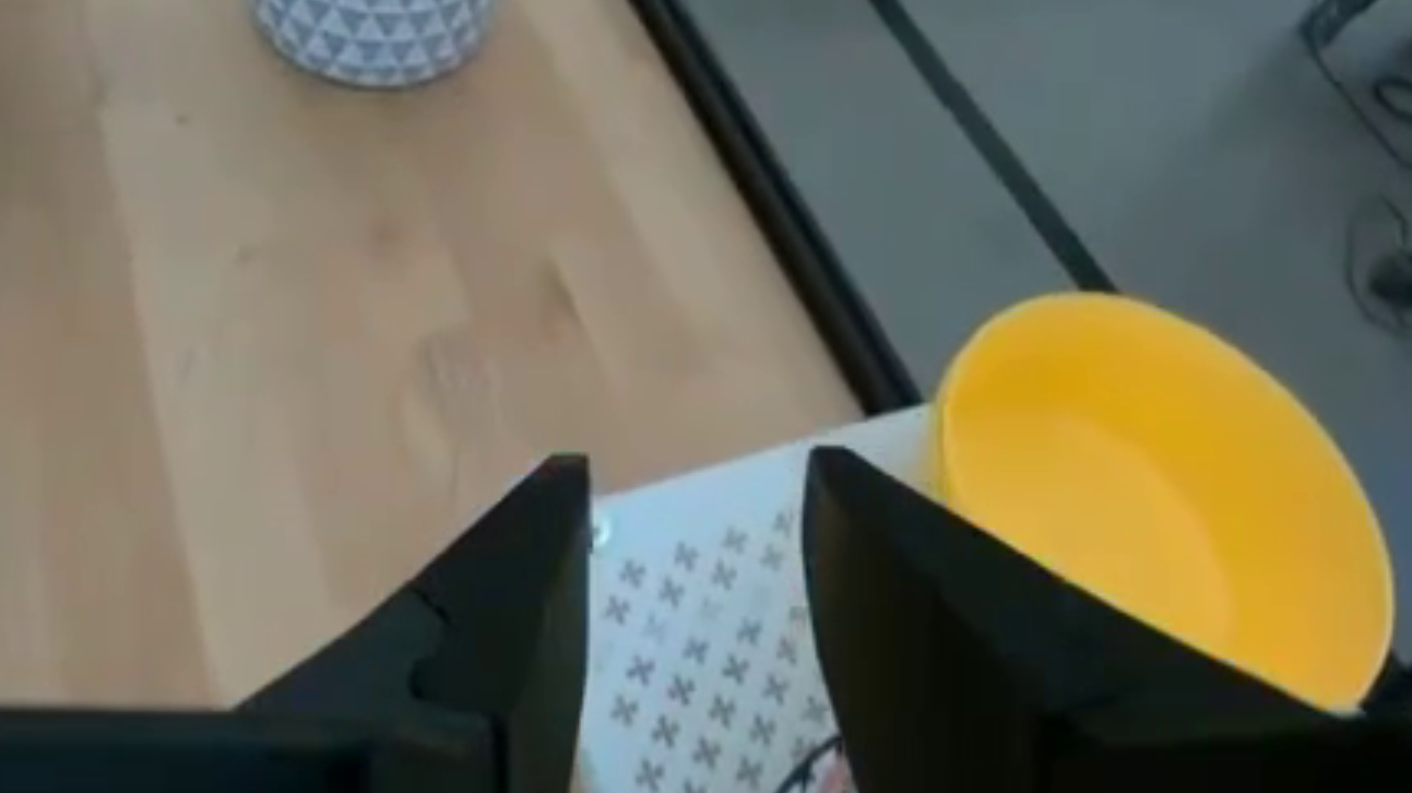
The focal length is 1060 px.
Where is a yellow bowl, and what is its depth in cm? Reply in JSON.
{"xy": [1154, 502], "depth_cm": 31.1}
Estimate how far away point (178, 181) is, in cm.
49.2
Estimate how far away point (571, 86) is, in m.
0.581
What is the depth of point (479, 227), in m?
0.512
